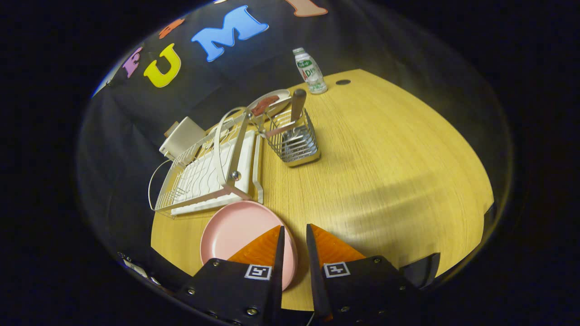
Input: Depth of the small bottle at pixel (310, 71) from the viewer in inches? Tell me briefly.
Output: The estimated depth of the small bottle at pixel (310, 71) from the camera is 13.1 inches.
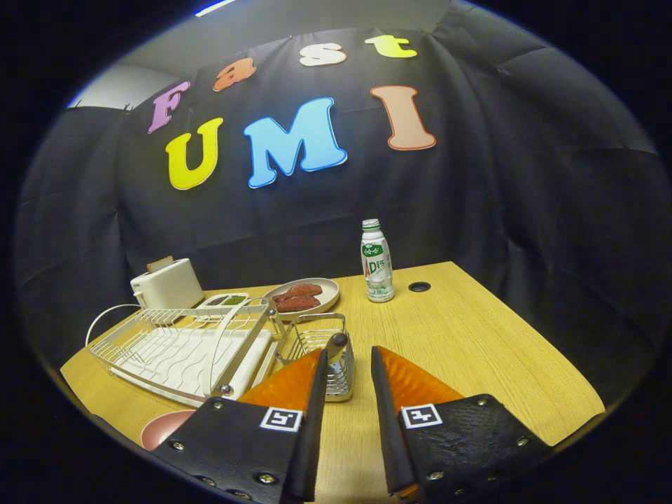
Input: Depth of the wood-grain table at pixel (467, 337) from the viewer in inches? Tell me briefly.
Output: The estimated depth of the wood-grain table at pixel (467, 337) from the camera is 11.0 inches.
